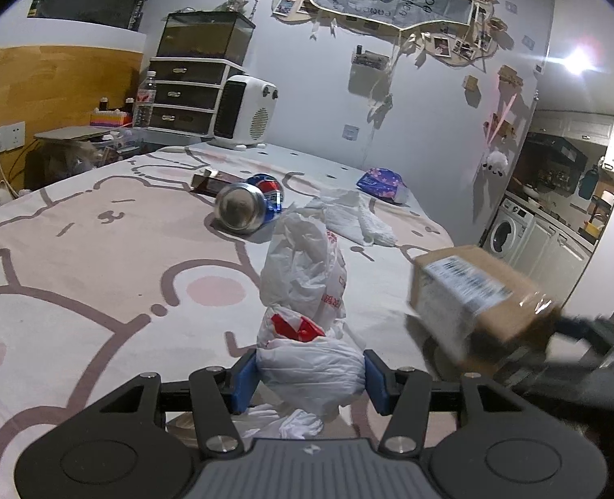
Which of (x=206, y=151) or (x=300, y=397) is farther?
(x=206, y=151)

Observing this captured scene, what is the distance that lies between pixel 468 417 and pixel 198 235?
1.042 ft

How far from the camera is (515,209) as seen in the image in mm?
2480

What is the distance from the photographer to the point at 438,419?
17.5 centimetres

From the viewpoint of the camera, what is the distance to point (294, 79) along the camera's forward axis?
105.4 cm

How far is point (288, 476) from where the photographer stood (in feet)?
0.153

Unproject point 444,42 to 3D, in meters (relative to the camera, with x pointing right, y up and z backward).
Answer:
(0.514, 0.823, -0.878)

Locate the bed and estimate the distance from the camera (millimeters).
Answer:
(109, 274), 222 millimeters

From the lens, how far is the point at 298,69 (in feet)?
3.394

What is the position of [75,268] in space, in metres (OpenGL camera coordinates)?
(-0.206, -0.010, -0.212)

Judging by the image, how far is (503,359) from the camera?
0.162 m

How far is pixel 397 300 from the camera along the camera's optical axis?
0.312 m

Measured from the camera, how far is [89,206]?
0.324 meters

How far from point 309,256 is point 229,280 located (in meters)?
0.129

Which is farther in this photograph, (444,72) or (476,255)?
(444,72)

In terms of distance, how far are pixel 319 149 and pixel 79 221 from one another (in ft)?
3.239

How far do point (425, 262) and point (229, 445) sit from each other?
23.3 centimetres

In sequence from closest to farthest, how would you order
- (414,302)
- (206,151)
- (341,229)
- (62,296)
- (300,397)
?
(300,397) < (62,296) < (414,302) < (341,229) < (206,151)
